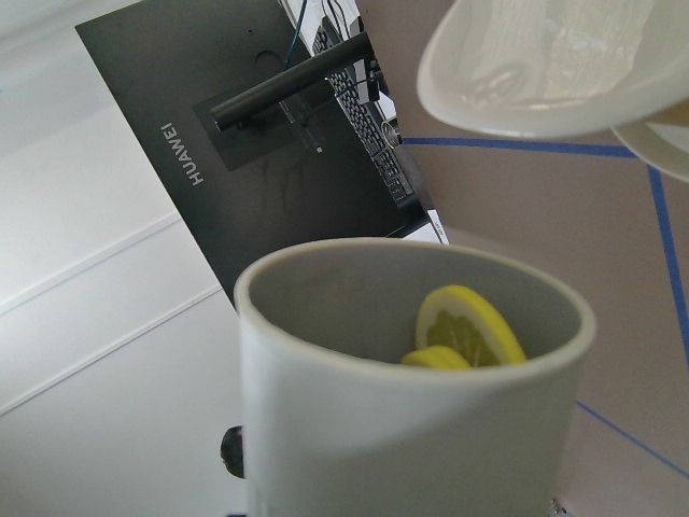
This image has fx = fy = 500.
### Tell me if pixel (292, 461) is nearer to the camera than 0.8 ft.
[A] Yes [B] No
[A]

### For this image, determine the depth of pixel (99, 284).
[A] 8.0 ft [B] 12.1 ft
[A]

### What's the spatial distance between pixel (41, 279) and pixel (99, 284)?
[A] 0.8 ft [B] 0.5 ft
[A]

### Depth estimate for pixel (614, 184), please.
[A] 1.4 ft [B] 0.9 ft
[A]

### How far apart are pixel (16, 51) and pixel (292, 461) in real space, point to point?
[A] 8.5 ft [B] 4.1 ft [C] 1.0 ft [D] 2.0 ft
[A]

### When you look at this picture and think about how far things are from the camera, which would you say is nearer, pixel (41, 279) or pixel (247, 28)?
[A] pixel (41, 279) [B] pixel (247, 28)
[B]

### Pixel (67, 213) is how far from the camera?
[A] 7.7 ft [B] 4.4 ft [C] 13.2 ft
[A]

